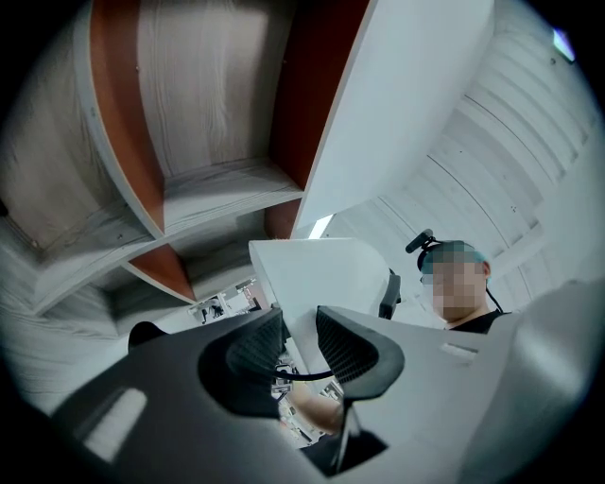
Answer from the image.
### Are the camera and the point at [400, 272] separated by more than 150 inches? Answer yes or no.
No

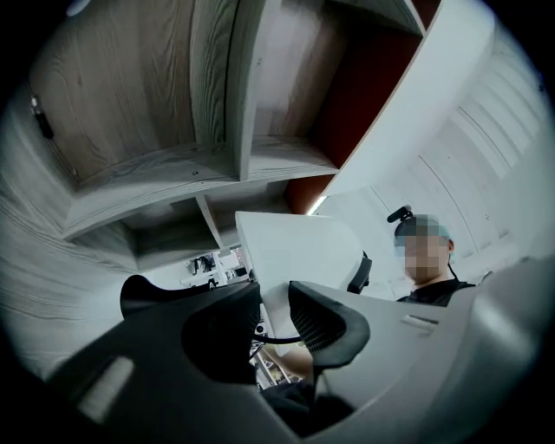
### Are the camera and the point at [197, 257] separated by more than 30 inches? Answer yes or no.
No

